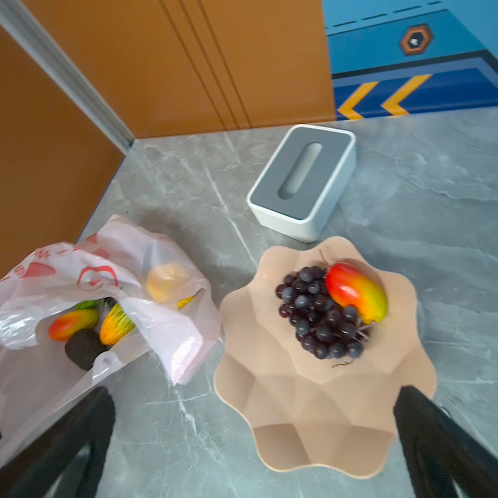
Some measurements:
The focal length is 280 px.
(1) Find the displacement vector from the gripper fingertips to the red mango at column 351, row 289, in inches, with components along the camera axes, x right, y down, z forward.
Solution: (4.3, 0.0, 9.4)
